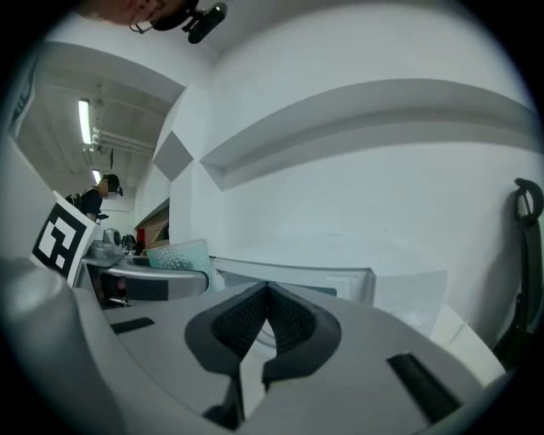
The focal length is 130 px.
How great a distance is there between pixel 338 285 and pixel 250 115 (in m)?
0.589

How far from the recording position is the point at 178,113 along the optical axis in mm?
492

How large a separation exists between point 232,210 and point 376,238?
642mm

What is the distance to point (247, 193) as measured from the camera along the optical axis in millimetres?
614

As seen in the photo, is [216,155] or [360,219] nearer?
[360,219]

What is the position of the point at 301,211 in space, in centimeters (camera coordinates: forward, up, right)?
(47.3, 2.0, 11.1)

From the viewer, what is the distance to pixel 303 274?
0.584 ft

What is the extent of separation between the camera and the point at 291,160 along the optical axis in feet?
1.632

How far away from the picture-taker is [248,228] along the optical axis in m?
0.603

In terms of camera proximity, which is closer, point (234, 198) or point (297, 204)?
point (297, 204)

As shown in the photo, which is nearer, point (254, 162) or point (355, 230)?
point (355, 230)

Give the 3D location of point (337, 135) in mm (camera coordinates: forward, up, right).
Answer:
(402, 306, 244)

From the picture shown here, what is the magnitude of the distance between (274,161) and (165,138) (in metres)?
0.627

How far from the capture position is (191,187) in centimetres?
57.2

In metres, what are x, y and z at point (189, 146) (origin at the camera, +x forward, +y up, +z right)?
(0.558, 0.373, -0.435)

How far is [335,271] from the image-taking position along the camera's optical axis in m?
0.155

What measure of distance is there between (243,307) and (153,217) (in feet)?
8.447

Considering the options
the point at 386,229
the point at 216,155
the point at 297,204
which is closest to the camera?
the point at 386,229

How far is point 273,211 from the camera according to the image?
53.7cm

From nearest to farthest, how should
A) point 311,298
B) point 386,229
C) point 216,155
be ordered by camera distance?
point 311,298 < point 386,229 < point 216,155

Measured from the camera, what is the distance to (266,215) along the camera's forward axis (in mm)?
553

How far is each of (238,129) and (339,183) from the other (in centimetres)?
44.3
